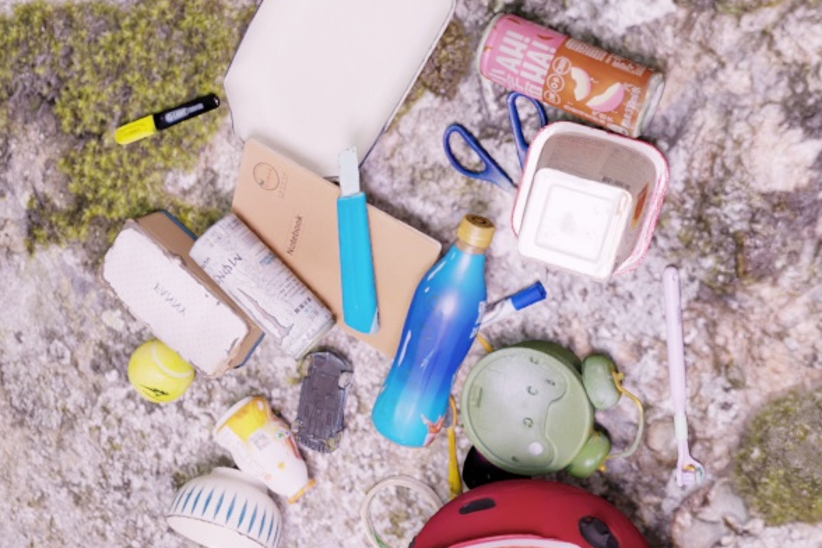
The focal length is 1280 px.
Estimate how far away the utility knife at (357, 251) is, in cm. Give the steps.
Edge pixels: (351, 147), (361, 333)
Physical size across the view ≈ 16.6 cm
Apparent size = sqrt((361 - 351)^2 + (333 - 147)^2) = 186 px
Distance from the camera = focal length * physical size / apparent size = 1280 * 16.6 / 186 = 114.2 cm
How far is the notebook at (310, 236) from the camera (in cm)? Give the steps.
Edge pixels: (233, 194), (413, 296)
Physical size across the view ≈ 19.2 cm
Apparent size = sqrt((413 - 233)^2 + (296 - 194)^2) = 207 px
Distance from the camera = focal length * physical size / apparent size = 1280 * 19.2 / 207 = 118.7 cm
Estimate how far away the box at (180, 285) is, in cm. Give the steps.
Edge pixels: (125, 222), (235, 368)
Physical size across the view ≈ 17.9 cm
Apparent size = sqrt((235 - 125)^2 + (368 - 222)^2) = 183 px
Distance from the camera = focal length * physical size / apparent size = 1280 * 17.9 / 183 = 125.2 cm
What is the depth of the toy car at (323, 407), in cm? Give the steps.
Edge pixels: (331, 349), (315, 451)
Physical size across the view ≈ 9.9 cm
Apparent size = sqrt((331 - 315)^2 + (451 - 349)^2) = 103 px
Distance from the camera = focal length * physical size / apparent size = 1280 * 9.9 / 103 = 123.0 cm
